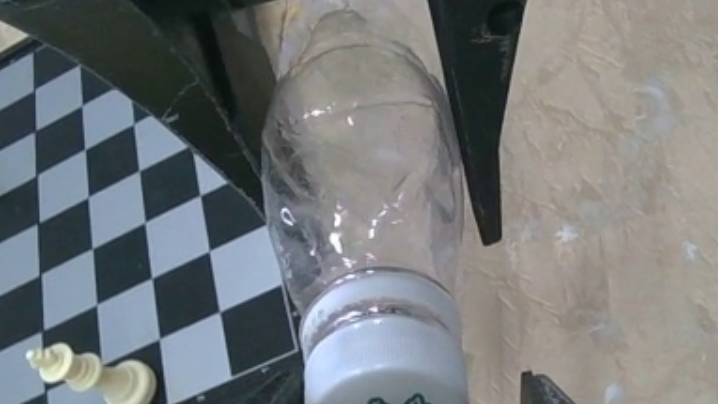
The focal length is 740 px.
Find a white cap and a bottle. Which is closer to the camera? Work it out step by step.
White cap: pixel (386, 378), depth ≈ 12.3 cm
Bottle: pixel (359, 149), depth ≈ 15.6 cm
Depths: 12.3 < 15.6
Closer to the camera: white cap
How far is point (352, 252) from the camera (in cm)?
14.6
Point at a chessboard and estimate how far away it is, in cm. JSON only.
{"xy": [106, 243], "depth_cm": 40.0}
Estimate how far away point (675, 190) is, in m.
0.328
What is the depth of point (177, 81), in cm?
14.9
